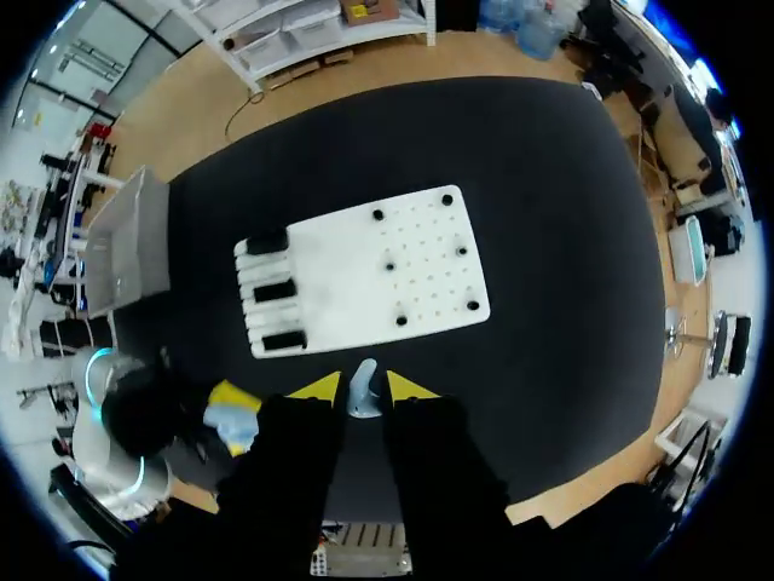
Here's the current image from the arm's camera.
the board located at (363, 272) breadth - 15.6 cm
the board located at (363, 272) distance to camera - 28.4 cm
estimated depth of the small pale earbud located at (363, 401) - 9.7 cm
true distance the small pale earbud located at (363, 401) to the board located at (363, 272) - 19.6 cm
